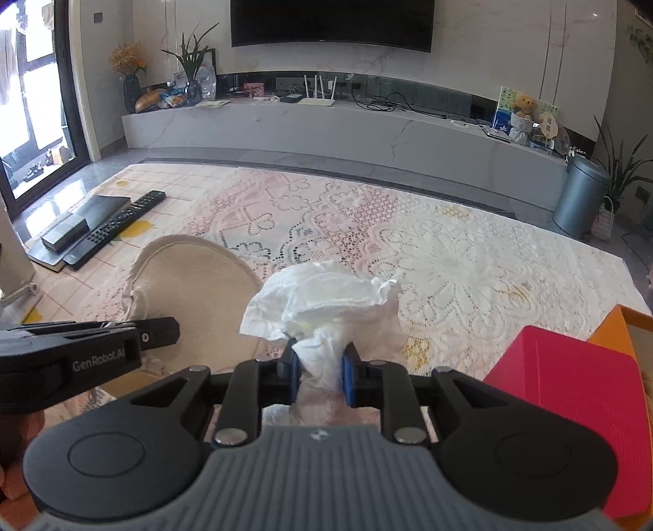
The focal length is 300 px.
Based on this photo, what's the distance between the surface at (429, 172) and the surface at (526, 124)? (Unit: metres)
Somewhere around 0.657 m.
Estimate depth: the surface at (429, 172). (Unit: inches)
Depth: 60.6 in.
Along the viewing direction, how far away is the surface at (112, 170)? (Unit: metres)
Roughly 1.714 m.
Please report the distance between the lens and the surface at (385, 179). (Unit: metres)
1.509 m.
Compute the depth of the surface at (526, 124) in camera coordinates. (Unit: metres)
Close to 1.251 m.
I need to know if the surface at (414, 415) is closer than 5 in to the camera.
Yes
